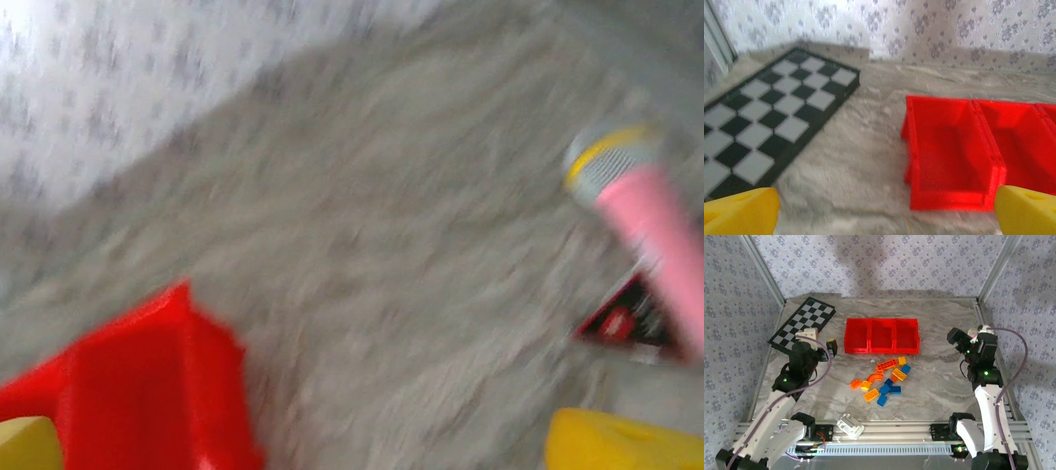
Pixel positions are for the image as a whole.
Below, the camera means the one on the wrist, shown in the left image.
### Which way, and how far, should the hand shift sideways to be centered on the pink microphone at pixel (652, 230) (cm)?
20.0 centimetres to the right

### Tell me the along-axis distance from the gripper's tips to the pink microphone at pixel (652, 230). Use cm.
roughly 19.3 centimetres

